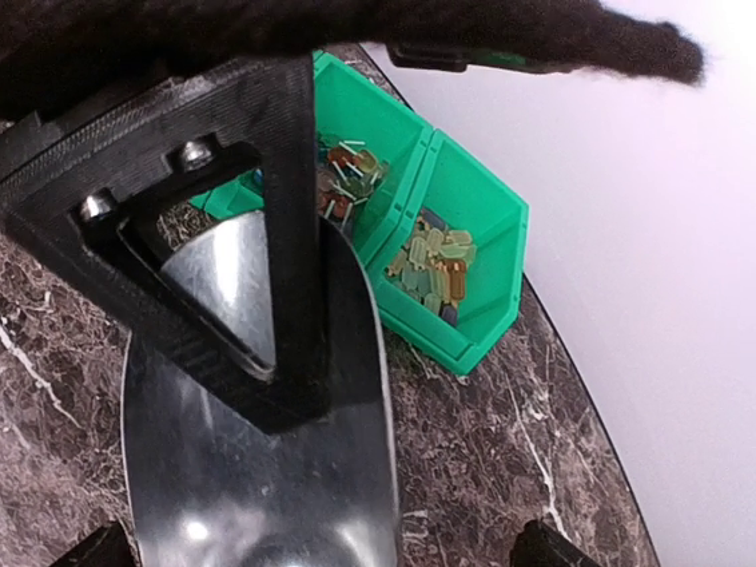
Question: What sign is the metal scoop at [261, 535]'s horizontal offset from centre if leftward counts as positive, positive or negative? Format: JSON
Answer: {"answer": "positive"}

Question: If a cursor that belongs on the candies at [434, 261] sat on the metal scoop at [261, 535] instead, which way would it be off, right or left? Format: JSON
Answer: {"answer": "left"}

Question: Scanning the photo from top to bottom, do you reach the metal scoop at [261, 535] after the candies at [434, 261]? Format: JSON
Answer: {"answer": "yes"}

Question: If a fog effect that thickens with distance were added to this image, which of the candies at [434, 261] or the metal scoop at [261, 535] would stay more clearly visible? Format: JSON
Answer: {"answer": "the metal scoop"}

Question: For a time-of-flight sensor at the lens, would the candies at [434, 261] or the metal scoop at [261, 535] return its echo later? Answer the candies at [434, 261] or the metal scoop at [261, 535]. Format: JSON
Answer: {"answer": "the candies"}

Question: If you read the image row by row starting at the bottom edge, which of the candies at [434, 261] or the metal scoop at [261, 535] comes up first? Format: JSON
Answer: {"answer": "the metal scoop"}

